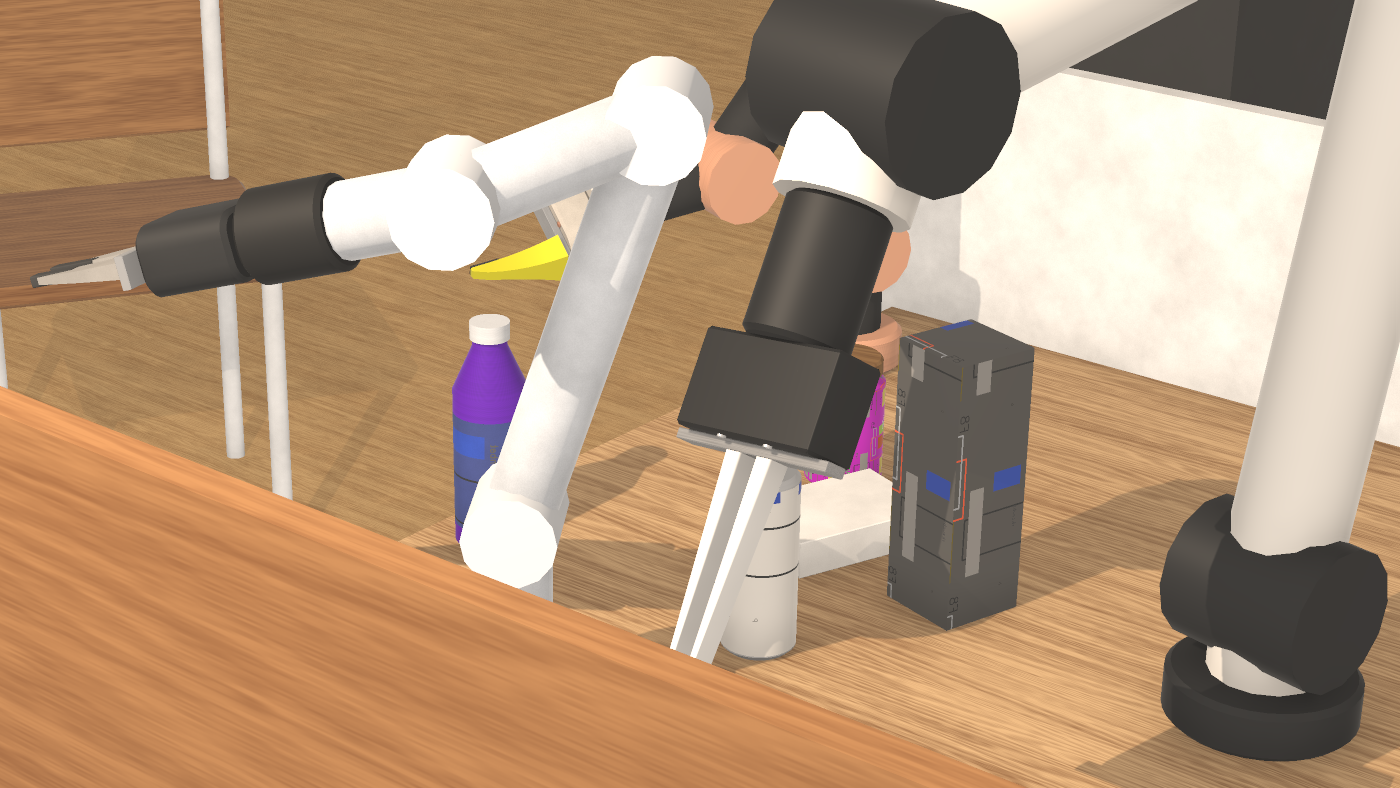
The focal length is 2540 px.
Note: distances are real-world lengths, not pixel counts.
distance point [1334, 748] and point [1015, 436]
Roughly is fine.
0.3 meters
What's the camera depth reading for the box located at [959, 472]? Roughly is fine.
1.8 meters
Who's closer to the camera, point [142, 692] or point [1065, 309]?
point [142, 692]
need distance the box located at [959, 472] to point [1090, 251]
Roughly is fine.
0.6 meters
